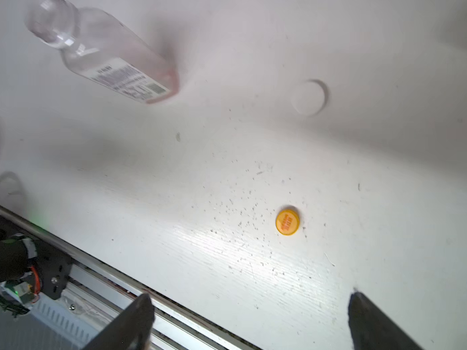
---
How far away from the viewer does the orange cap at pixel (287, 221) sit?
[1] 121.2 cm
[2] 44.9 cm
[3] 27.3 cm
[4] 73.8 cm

3

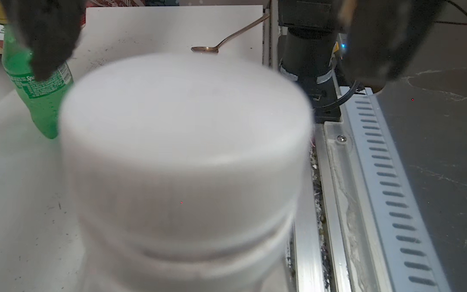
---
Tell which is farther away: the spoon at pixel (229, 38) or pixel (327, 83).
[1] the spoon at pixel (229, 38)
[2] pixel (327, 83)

1

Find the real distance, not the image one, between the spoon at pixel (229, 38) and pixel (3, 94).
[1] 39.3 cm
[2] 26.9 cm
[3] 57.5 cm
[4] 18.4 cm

1

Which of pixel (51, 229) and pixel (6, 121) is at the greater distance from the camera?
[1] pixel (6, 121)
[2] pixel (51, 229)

1

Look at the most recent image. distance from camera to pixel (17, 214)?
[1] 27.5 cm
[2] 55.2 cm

1

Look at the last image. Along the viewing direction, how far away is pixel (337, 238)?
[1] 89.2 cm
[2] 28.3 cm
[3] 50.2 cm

2

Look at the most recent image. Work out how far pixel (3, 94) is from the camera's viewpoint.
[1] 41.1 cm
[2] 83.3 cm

1

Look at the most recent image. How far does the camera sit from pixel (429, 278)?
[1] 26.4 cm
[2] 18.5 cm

1

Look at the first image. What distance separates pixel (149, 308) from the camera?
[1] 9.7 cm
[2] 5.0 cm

1

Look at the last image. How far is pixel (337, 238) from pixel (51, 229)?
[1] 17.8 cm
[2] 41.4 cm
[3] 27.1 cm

3

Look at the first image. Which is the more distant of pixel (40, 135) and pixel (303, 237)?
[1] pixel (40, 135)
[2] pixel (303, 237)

1

